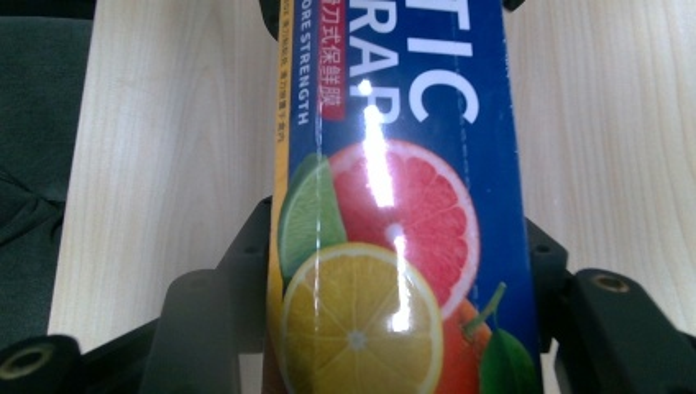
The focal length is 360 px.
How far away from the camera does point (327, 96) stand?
71 mm

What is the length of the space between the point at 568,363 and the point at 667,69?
0.845 ft

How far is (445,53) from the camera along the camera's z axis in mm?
75

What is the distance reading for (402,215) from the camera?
0.222 ft

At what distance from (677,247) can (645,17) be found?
15.2cm

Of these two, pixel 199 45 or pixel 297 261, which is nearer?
pixel 297 261

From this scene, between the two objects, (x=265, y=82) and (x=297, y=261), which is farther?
(x=265, y=82)

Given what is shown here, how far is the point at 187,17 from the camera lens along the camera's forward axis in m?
0.219

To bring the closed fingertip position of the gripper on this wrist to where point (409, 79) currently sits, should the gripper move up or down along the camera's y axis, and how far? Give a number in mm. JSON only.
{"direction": "up", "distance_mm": 30}

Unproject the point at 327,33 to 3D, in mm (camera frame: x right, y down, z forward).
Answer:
(-4, -33, 73)

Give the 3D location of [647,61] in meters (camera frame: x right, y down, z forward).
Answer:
(0.195, -0.088, 0.230)

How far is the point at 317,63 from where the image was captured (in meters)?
0.072

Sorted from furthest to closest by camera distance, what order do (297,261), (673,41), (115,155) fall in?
(673,41)
(115,155)
(297,261)

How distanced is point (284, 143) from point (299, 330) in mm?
36

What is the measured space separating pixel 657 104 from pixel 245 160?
0.258m

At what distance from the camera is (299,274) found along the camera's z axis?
0.216 ft

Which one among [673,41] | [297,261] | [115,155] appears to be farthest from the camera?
[673,41]

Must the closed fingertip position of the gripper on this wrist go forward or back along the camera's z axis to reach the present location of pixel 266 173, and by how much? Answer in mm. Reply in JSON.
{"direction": "forward", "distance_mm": 91}

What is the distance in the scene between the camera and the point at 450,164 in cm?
7.1

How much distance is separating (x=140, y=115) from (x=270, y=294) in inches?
7.27

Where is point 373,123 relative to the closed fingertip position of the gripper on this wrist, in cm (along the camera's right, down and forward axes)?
(-0.4, -2.1, -4.2)

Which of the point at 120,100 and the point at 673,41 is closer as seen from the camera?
the point at 120,100

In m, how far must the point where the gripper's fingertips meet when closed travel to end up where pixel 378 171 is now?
0.045

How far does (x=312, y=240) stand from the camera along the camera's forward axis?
6.6cm

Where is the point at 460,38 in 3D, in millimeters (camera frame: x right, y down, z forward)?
(24, -34, 76)

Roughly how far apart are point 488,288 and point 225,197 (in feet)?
0.537

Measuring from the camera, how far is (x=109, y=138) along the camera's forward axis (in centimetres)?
20.3
